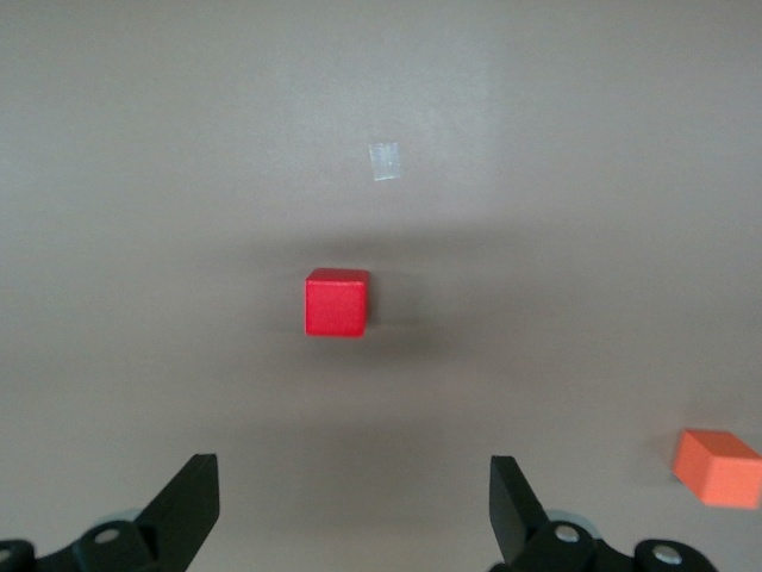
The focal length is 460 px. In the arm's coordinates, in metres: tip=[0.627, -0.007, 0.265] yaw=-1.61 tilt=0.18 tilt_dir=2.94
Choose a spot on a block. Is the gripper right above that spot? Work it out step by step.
Block: at (716, 464)
Where the gripper would land: (381, 281)
Gap right in the image ≈ 0.298 m
Gap up in the image ≈ -0.159 m
Image right, in the arm's axes = (cos(yaw), sin(yaw)) = (cos(-1.61), sin(-1.61)) = (-0.039, -0.999)
Image up, in the arm's axes = (-sin(yaw), cos(yaw)) = (0.999, -0.039)
Move = gap right × image right + gap up × image up = 0.298 × (-0.039, -0.999) + (-0.159) × (0.999, -0.039) = (-0.170, -0.292) m
New position = tip + move = (0.627, -0.007) + (-0.170, -0.292) = (0.457, -0.299) m
Distance to move = √((-0.170)² + (-0.292)²) = 0.338 m
Lined up (within 0.02 m)? 0.338 ≥ 0.02, so no
